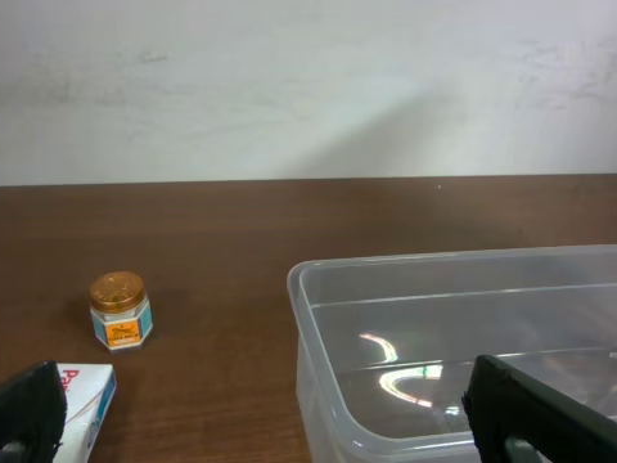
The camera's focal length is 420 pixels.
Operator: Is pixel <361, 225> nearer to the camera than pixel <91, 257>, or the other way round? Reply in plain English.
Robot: Weighing pixel <91, 257> against pixel <361, 225> for camera distance, the nearer is pixel <91, 257>.
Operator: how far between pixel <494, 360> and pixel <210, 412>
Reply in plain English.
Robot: In the real scene, pixel <494, 360> and pixel <210, 412> are separated by 23.1 cm, point to point.
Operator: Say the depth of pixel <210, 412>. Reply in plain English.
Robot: The range from the camera to pixel <210, 412> is 27.6 cm.
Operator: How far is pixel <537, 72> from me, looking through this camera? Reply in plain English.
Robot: In camera coordinates, pixel <537, 72> has a depth of 65.7 cm.
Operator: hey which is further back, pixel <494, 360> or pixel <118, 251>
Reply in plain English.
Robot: Of pixel <494, 360> and pixel <118, 251>, the more distant from the viewpoint is pixel <118, 251>.
